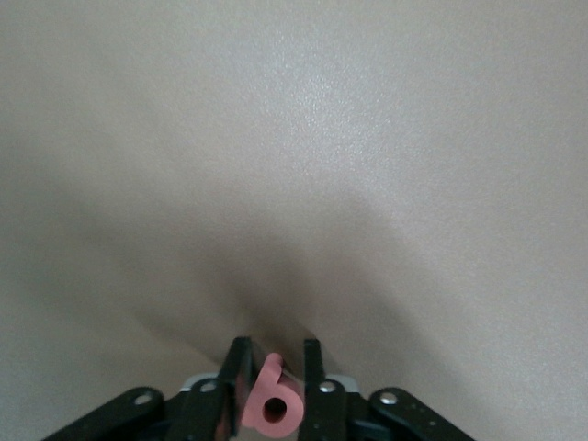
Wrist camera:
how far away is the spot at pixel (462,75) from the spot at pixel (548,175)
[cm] The distance is about 5.5 cm.
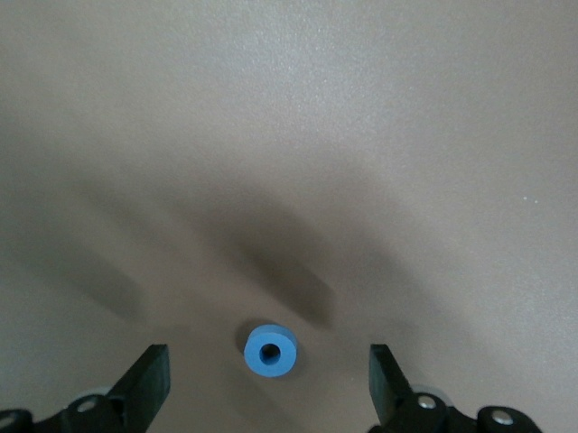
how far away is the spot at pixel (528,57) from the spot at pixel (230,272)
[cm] The distance is about 15.8 cm.
